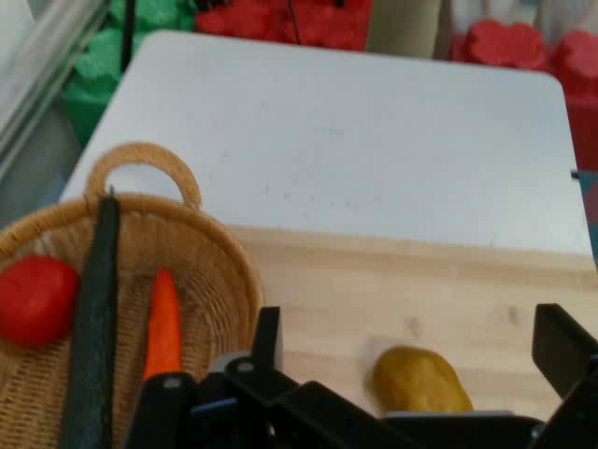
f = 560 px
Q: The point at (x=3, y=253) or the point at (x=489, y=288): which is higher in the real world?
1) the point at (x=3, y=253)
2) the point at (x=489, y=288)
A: 1) the point at (x=3, y=253)
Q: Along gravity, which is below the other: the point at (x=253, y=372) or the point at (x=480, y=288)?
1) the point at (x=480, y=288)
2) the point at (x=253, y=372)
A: 1) the point at (x=480, y=288)
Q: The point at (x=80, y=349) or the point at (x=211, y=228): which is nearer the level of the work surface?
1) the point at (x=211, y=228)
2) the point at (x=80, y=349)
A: 2) the point at (x=80, y=349)
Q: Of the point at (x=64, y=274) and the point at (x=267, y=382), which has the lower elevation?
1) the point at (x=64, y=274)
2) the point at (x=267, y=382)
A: 1) the point at (x=64, y=274)
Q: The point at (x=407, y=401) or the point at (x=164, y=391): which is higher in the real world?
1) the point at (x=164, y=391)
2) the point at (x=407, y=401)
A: 1) the point at (x=164, y=391)
